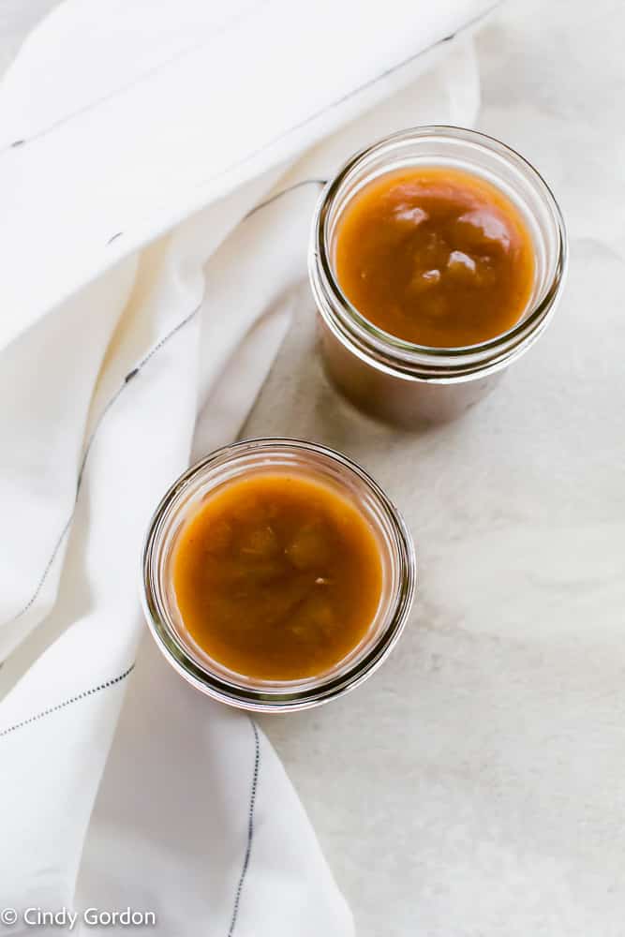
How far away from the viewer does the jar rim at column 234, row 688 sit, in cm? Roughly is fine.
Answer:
roughly 45 cm
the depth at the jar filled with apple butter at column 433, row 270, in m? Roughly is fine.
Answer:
roughly 0.47 m
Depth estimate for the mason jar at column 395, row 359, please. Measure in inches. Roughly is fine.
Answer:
roughly 18 in
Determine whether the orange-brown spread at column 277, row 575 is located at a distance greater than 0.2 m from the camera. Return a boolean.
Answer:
true
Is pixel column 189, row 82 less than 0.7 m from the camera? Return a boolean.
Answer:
true
